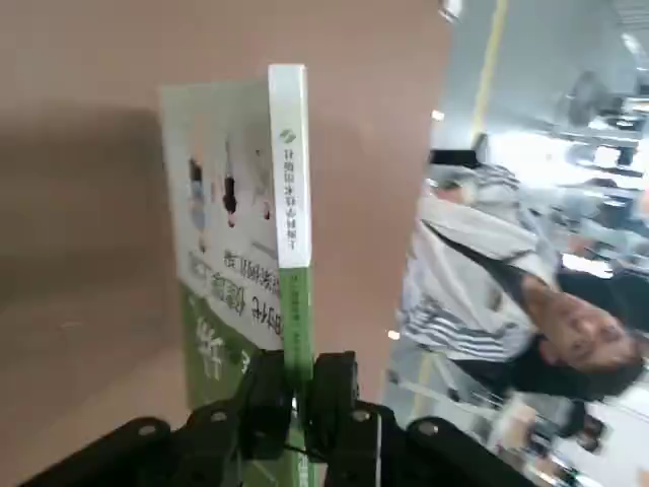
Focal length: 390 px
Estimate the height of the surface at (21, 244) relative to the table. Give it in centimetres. It's 0.0 cm up.
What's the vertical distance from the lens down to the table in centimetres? It's 37.9 cm up.
